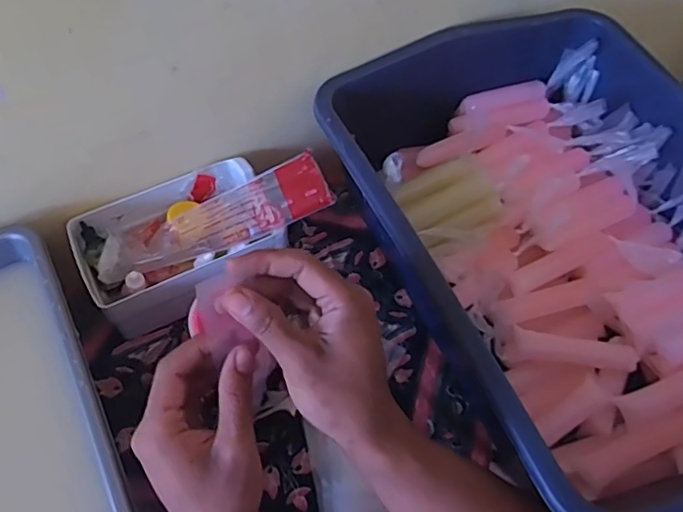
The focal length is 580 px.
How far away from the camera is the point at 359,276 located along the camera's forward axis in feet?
2.108

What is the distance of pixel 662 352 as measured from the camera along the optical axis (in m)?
0.547

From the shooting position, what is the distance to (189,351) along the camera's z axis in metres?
0.359

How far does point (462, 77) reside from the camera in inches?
26.42

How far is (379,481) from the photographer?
37.5 centimetres

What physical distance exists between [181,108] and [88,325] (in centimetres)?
23.4

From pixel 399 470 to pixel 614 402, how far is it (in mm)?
273

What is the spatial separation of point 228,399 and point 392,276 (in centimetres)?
32.2

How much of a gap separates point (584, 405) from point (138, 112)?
1.600ft

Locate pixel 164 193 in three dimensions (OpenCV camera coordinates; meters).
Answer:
(-0.183, -0.065, 0.588)

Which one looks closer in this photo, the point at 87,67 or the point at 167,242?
the point at 87,67

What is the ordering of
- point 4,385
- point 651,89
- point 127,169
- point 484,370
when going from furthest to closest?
point 651,89 > point 127,169 > point 4,385 > point 484,370

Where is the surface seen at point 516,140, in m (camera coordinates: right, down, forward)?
(0.192, -0.127, 0.658)

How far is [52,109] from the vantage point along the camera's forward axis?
46.9 centimetres

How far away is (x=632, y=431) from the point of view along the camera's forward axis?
0.534m

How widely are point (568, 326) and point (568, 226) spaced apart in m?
0.102

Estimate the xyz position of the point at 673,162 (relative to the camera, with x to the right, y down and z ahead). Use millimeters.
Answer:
(340, -95, 622)

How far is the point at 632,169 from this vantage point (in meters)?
0.630

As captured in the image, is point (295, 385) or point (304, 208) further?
point (304, 208)

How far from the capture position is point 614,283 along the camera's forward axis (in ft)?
1.937

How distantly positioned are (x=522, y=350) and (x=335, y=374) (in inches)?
11.34

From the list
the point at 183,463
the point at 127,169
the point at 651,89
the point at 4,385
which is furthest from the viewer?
the point at 651,89

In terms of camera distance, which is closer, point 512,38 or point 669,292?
point 669,292
